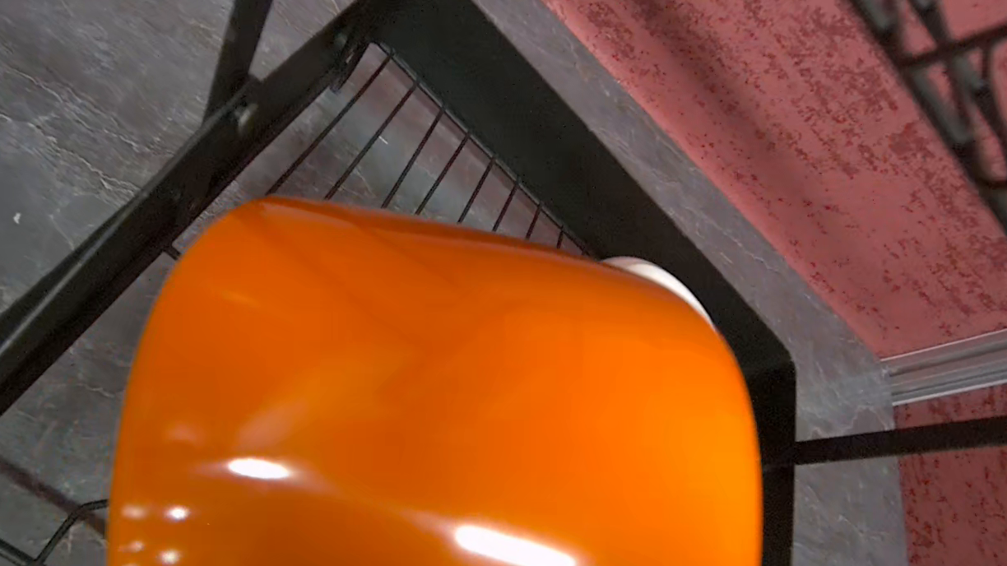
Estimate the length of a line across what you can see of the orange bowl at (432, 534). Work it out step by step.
Physical size ≈ 7.3 cm
Edge pixels: (110, 513), (759, 511)
Size in pixels = √((759 - 110)² + (513 - 511)²) = 649 px
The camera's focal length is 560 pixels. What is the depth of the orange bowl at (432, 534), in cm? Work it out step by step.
Distance from the camera = focal length · physical size / size in pixels = 560 · 7.3 / 649 = 6.3 cm
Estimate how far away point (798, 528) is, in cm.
38.1
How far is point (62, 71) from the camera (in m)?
0.211
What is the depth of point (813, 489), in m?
0.407
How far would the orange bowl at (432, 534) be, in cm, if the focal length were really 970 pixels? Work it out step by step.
Distance from the camera = focal length · physical size / size in pixels = 970 · 7.3 / 649 = 10.9 cm
